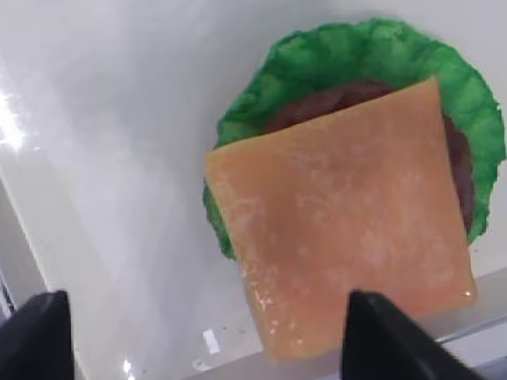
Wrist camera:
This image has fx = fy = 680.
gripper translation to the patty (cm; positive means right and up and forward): [+5.1, +0.4, +13.1]
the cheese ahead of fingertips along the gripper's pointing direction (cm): 11.7
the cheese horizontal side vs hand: right
